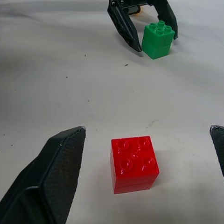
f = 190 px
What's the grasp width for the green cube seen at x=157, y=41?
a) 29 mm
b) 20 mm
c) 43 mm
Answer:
c)
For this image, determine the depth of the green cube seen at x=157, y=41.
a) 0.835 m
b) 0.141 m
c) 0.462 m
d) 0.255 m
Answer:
d)
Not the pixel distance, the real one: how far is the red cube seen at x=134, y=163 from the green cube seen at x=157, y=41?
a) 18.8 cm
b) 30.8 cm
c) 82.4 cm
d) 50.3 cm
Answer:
a)
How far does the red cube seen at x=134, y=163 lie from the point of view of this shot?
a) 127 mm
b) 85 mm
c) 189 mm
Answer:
a)
